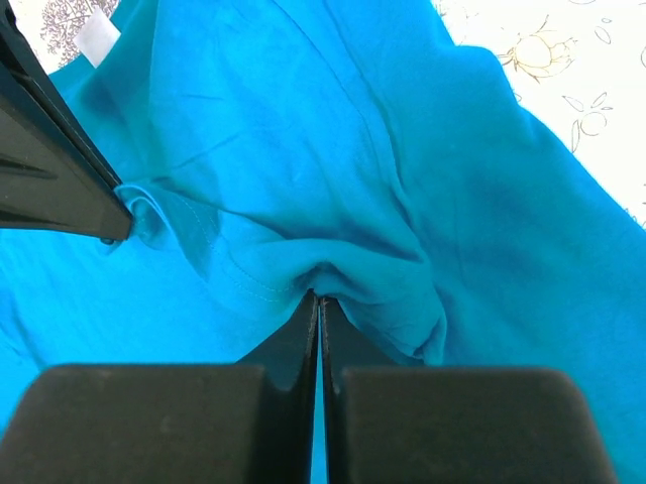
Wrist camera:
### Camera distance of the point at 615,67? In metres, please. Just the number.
0.127

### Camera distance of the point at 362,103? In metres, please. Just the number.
0.152

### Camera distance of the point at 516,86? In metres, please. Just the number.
0.139

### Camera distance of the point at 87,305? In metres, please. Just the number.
0.234

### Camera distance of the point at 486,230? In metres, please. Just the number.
0.141

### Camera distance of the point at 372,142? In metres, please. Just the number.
0.150

